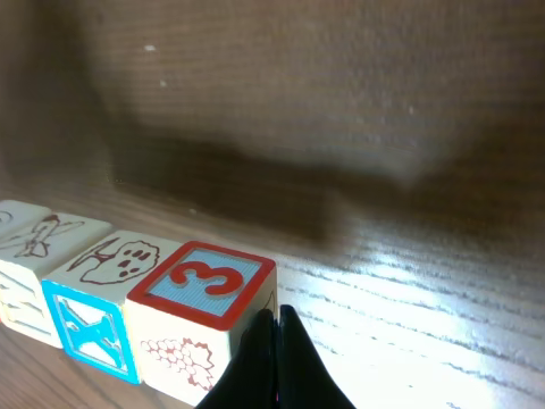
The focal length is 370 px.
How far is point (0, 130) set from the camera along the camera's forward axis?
23.6cm

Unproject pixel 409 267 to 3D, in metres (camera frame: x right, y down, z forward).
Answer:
(0.045, 0.021, 0.122)

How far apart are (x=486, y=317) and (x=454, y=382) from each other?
2.5 centimetres

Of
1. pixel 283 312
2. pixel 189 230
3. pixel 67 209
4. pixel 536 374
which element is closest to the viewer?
pixel 283 312

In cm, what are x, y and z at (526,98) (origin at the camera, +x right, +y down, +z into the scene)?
(6.9, -2.9, 10.1)

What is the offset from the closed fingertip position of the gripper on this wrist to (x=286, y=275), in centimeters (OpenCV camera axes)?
(0.8, -0.6, 5.1)

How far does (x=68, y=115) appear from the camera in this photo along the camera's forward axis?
0.199m

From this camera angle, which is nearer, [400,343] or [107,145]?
[400,343]

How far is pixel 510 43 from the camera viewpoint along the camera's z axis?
10.1cm

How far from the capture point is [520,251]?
4.19 inches

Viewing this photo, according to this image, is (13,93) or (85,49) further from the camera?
(13,93)

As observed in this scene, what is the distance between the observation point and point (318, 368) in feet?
0.208

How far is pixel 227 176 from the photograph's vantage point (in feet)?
0.501

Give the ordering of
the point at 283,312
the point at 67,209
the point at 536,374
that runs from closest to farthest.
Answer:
the point at 283,312 → the point at 536,374 → the point at 67,209

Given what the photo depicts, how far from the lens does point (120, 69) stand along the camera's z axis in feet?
0.571

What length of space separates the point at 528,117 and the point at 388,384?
0.319ft

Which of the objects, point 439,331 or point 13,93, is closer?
point 439,331

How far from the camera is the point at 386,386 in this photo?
0.434 ft

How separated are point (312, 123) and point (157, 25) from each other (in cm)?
8.6

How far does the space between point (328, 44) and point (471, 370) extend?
11.6 cm

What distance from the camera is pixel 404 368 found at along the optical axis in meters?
0.128

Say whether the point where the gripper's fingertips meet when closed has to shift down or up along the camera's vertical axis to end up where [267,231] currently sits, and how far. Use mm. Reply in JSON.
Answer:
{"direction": "up", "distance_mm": 24}

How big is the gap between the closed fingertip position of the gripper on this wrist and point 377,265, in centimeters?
5.2

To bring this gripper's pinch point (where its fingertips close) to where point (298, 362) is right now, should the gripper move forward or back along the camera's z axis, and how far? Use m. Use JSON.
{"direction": "back", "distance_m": 0.030}

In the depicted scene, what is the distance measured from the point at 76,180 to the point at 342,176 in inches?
6.04

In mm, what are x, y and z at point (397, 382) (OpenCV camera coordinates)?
(44, 62, 130)

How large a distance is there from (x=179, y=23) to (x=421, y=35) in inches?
3.84
